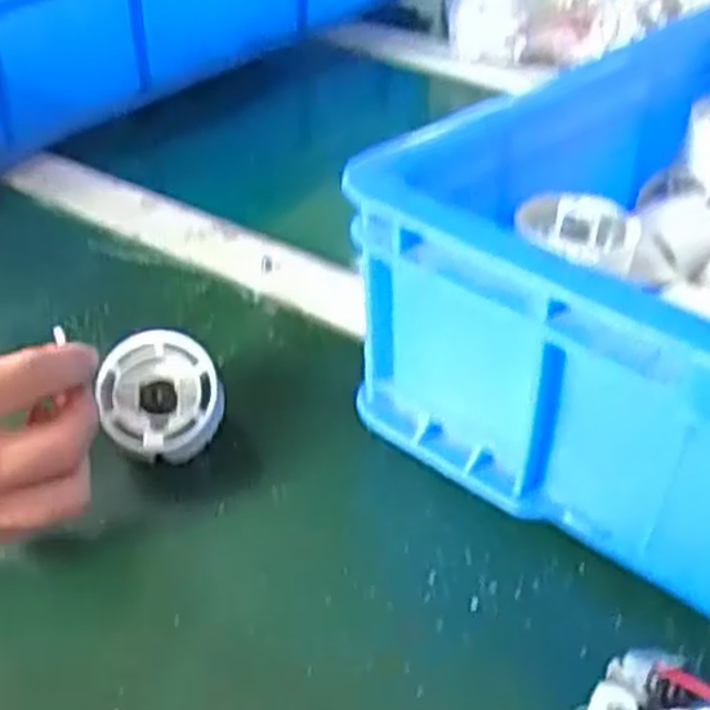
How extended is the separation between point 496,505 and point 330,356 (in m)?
0.130

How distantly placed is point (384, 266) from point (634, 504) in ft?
0.427

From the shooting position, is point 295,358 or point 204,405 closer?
point 204,405

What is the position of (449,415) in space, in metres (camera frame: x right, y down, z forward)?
(0.040, 0.026, 0.398)

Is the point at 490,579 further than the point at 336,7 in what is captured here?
No

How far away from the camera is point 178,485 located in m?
0.433

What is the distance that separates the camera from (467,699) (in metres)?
0.345

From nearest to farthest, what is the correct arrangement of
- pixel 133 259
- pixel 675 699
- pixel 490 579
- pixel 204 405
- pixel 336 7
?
pixel 675 699
pixel 490 579
pixel 204 405
pixel 133 259
pixel 336 7

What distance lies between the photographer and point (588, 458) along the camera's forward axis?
35.2cm

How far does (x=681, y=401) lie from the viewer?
291mm

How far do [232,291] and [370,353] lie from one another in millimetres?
135

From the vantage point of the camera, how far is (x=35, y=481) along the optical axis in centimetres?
35.5

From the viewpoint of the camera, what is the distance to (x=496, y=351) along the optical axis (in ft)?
1.155

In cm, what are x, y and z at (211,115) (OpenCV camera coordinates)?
(-10.9, -18.2, 72.8)

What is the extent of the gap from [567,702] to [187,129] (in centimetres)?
51.0

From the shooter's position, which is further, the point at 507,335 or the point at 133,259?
the point at 133,259

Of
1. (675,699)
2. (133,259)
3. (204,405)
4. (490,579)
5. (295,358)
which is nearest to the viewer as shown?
(675,699)

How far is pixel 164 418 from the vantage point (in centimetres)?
42.8

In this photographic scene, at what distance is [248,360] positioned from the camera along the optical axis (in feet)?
1.604

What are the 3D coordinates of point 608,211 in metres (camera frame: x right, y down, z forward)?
(0.116, -0.065, 0.436)

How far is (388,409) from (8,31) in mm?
386

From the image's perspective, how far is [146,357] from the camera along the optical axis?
17.16 inches

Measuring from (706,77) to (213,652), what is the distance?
39.2 centimetres
